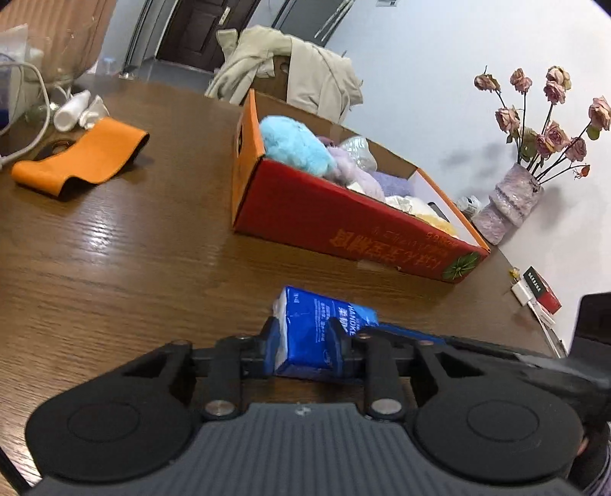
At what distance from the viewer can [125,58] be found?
206.6 cm

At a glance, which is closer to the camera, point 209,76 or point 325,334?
point 325,334

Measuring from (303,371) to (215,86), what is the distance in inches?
38.08

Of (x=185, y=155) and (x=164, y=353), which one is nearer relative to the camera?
(x=164, y=353)

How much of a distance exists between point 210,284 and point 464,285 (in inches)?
14.18

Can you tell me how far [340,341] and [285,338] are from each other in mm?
44

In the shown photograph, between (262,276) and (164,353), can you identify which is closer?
(164,353)

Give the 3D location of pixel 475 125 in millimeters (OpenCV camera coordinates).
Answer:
(643, -485, 851)

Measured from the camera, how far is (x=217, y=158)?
0.295 m

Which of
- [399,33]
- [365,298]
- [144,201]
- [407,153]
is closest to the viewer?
[144,201]

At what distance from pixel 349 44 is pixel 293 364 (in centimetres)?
250.5

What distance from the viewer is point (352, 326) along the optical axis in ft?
0.557

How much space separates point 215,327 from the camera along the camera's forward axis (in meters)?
0.158

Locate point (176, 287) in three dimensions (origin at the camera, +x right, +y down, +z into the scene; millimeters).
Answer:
(-79, 20, 164)

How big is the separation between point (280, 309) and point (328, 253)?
0.107 m

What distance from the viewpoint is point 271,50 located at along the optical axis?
0.799 meters

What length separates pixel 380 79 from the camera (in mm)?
1433

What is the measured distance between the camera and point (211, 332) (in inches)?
6.07

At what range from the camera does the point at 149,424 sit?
4.7 cm

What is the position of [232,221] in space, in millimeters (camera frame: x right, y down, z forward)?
(-59, -27, 228)

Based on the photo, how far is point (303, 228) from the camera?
0.233 meters

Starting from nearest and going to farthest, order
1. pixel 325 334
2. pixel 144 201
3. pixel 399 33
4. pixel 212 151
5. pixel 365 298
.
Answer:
pixel 325 334
pixel 144 201
pixel 365 298
pixel 212 151
pixel 399 33

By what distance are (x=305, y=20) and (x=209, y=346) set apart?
117.22 inches
